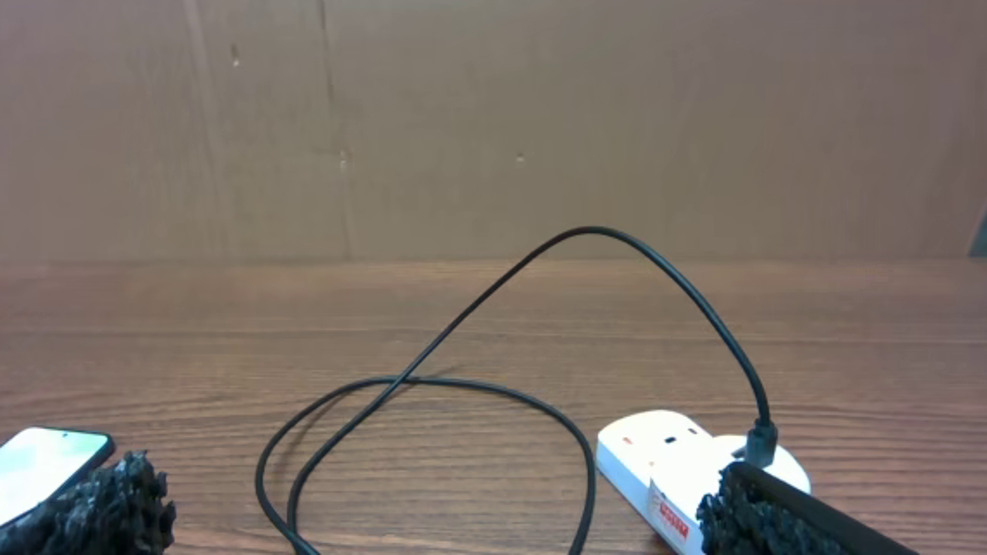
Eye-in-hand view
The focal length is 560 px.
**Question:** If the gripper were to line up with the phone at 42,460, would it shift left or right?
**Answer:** left

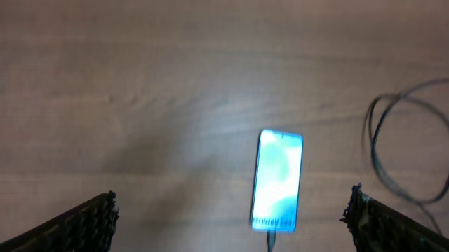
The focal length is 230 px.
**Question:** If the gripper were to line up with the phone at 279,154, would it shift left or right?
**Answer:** right

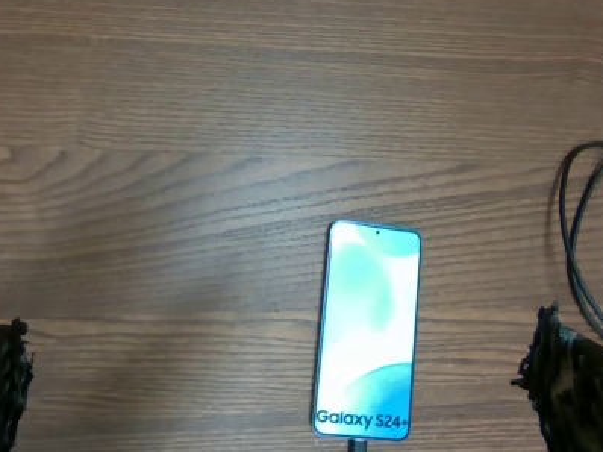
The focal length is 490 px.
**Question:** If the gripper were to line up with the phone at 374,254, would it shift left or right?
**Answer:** right

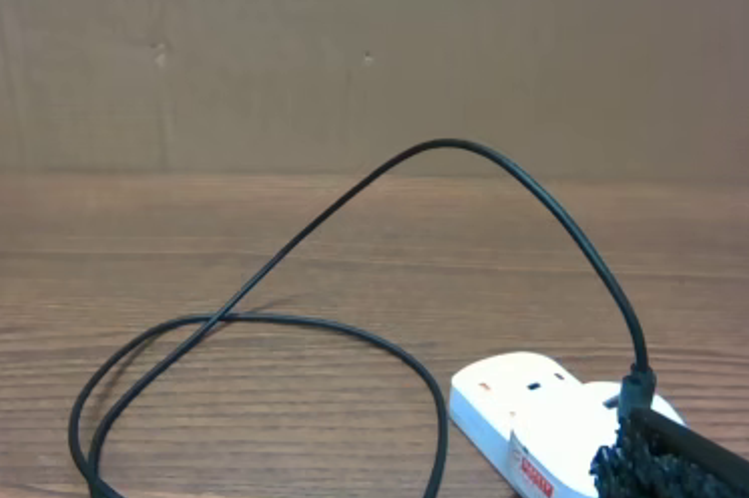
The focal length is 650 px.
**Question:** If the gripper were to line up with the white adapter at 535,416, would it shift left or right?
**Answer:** right

